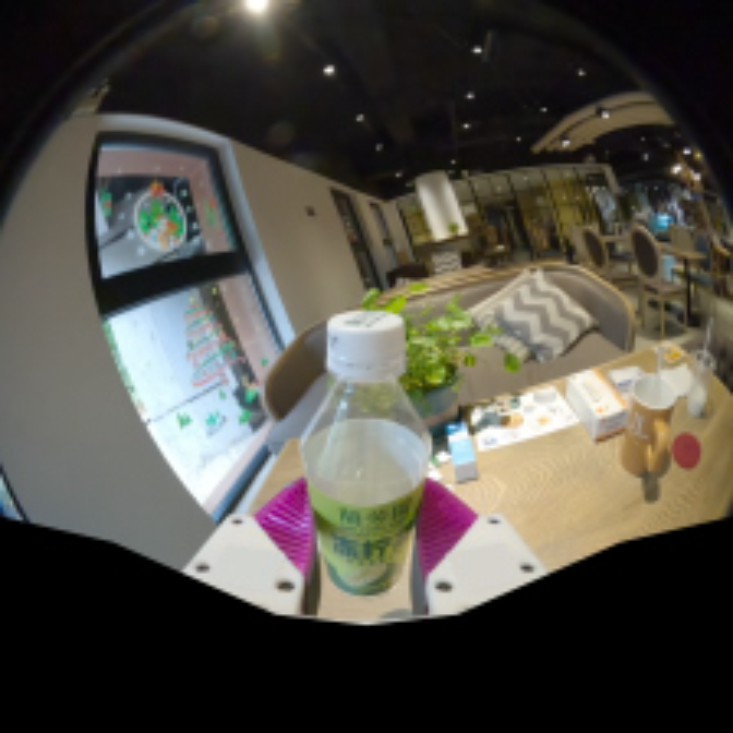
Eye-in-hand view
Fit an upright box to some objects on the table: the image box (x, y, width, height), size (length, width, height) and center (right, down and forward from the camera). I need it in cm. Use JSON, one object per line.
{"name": "small blue box", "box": [445, 422, 33, 62], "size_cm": [12.6, 4.2, 4.6], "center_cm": [16.5, 14.3, 46.6]}

